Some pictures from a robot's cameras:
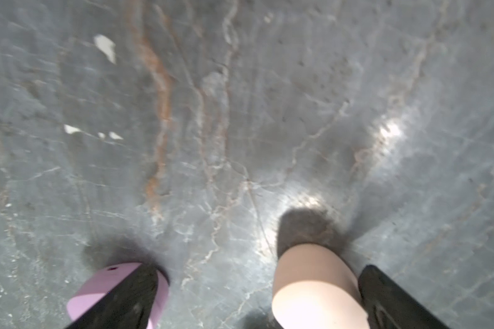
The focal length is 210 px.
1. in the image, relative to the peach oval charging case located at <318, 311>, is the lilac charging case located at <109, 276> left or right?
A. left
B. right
A
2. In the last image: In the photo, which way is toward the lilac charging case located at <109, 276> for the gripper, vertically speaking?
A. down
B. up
A
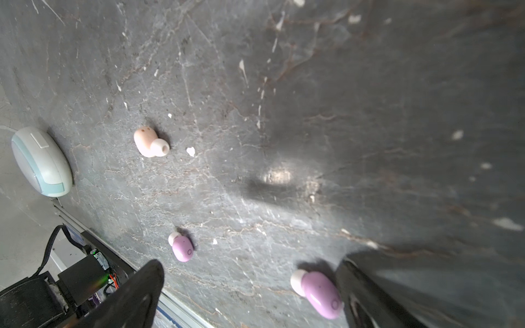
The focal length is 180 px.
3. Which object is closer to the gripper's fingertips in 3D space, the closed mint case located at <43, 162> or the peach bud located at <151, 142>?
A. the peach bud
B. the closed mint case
A
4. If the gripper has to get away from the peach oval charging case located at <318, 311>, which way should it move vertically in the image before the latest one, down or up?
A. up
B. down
A
